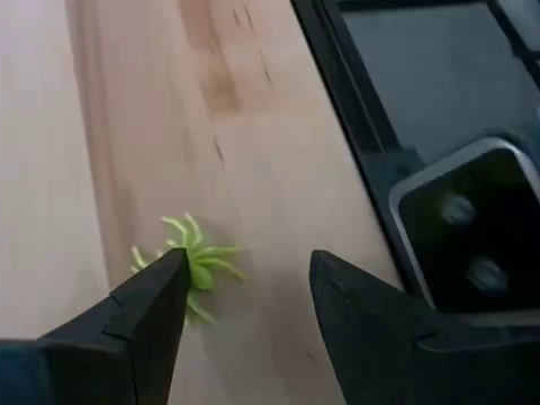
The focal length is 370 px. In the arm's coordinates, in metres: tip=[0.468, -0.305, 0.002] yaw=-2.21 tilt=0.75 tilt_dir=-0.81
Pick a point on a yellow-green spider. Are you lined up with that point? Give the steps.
Yellow-green spider: at (200, 264)
Where the gripper would land if lowered vertically: (249, 272)
Gap right in the picture ≈ -0.016 m
Gap up in the picture ≈ 0.002 m
Picture right, in the arm's axes = (cos(yaw), sin(yaw)) = (cos(-2.21), sin(-2.21)) = (-0.597, -0.803)
Picture up, in the arm's axes = (-sin(yaw), cos(yaw)) = (0.803, -0.597)
Move = gap right × picture right + gap up × picture up = -0.016 × (-0.597, -0.803) + 0.002 × (0.803, -0.597) = (0.011, 0.012) m
New position = tip + move = (0.468, -0.305) + (0.011, 0.012) = (0.479, -0.293) m
Distance to move = √(0.011² + 0.012²) = 0.016 m
Lined up (within 0.02 m)? 0.016 < 0.02, so yes
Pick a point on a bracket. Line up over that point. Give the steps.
Bracket: at (470, 241)
Where the gripper would land if lowered vertically: (249, 272)
Gap right in the picture ≈ 0.056 m
Gap up in the picture ≈ 0.004 m
Picture right, in the arm's axes = (cos(yaw), sin(yaw)) = (cos(-2.21), sin(-2.21)) = (-0.597, -0.803)
Picture up, in the arm's axes = (-sin(yaw), cos(yaw)) = (0.803, -0.597)
Move = gap right × picture right + gap up × picture up = 0.056 × (-0.597, -0.803) + 0.004 × (0.803, -0.597) = (-0.030, -0.047) m
New position = tip + move = (0.468, -0.305) + (-0.030, -0.047) = (0.438, -0.352) m
Distance to move = √((-0.030)² + (-0.047)²) = 0.056 m
Lined up to begin with (within 0.02 m)? 0.056 ≥ 0.02, so no
